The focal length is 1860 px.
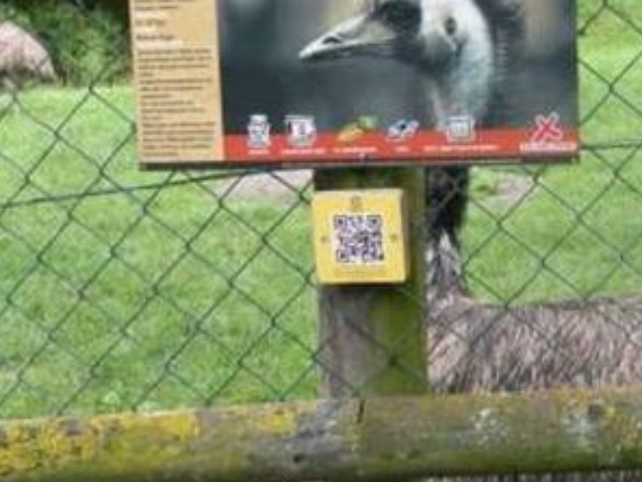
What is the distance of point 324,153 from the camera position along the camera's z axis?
2264 millimetres

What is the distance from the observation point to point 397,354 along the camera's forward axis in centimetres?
240

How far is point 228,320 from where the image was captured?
7087 millimetres

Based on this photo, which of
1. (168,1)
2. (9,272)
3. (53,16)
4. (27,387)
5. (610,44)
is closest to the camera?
(168,1)

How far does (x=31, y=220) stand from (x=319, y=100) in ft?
20.2

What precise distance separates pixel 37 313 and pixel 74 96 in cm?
502

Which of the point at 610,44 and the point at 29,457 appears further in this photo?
the point at 610,44

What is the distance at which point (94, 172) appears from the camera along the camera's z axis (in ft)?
29.1

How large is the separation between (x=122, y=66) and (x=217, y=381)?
9651 mm

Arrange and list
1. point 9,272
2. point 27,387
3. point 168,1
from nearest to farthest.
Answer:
1. point 168,1
2. point 27,387
3. point 9,272

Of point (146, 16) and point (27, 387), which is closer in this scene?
point (146, 16)

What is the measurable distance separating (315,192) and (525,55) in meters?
0.31

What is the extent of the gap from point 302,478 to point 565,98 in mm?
586

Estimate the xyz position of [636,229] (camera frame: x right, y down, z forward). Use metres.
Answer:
(1.34, -0.05, 7.86)

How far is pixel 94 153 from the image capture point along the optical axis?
9.93 meters

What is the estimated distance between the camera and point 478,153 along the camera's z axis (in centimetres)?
222

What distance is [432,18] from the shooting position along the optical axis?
2203 mm

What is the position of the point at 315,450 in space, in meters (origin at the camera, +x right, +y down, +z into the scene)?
(-0.01, 0.26, 2.34)

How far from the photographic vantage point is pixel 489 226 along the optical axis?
7982 mm

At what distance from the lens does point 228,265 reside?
25.5ft

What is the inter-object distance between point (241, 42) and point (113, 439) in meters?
0.52

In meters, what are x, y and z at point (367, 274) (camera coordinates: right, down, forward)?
(0.06, 0.04, 2.33)

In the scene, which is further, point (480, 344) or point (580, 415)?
point (480, 344)
